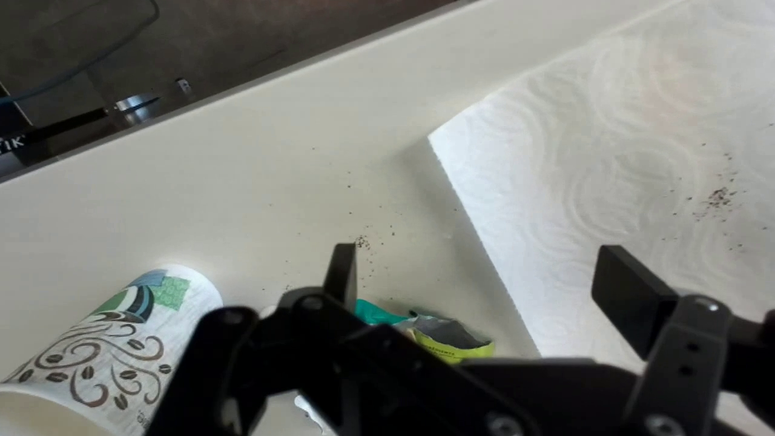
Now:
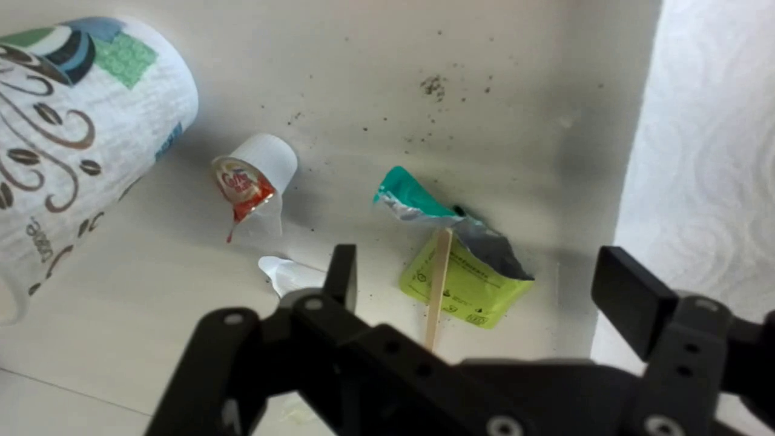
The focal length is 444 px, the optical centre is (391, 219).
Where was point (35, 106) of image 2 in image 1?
[128, 342]
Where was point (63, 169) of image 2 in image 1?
[150, 375]
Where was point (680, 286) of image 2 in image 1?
[587, 312]
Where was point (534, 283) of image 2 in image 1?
[492, 345]
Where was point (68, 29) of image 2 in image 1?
[134, 287]
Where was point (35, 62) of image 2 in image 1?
[122, 316]
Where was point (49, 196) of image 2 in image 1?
[146, 394]
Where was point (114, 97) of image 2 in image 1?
[169, 319]
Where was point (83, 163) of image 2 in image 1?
[160, 367]
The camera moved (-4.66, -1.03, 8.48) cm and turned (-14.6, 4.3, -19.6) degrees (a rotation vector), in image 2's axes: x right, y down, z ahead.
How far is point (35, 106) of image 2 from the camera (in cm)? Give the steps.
Match in image 1: (128, 342)
Lens distortion: small
Corrected for the turn = (128, 342) rotated by (14.6, -4.3, 19.6) degrees = (77, 128)
Shift in x = 77 - 35 = 42 px
Pixels from centre = 77 - 391 = -314 px
Depth = (focal length × move right - pixels from centre × move ahead) / shift = (444 × (-4.66) - (-314) × 8.48) / 42 = (-2069.04 - (-2662.72)) / 42 = 593.68 / 42 = 14.1 cm
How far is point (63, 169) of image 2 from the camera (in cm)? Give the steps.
Match in image 1: (150, 375)
Lens distortion: small
Corrected for the turn = (150, 375) rotated by (14.6, -4.3, 19.6) degrees = (94, 167)
Shift in x = 94 - 63 = 31 px
Pixels from centre = 94 - 391 = -297 px
Depth = (focal length × move right - pixels from centre × move ahead) / shift = (444 × (-4.66) - (-297) × 8.48) / 31 = (-2069.04 - (-2518.56)) / 31 = 449.52 / 31 = 14.5 cm
